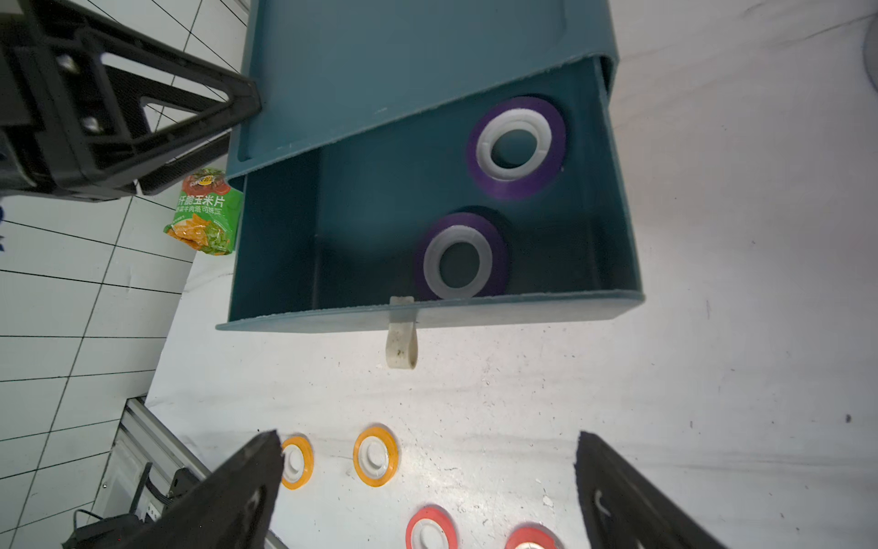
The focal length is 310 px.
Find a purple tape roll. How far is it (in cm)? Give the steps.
Pixel: (532, 115)
Edges: (485, 115), (551, 181)
Apparent span = √((551 - 485)² + (181 - 115)²) = 93 px
True span ≈ 5.8 cm
Depth = focal length × true span / apparent span = 310 × 5.8 / 93 = 19.3 cm
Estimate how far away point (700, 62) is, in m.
0.29
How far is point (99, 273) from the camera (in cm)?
49.6
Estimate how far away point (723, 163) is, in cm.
26.3
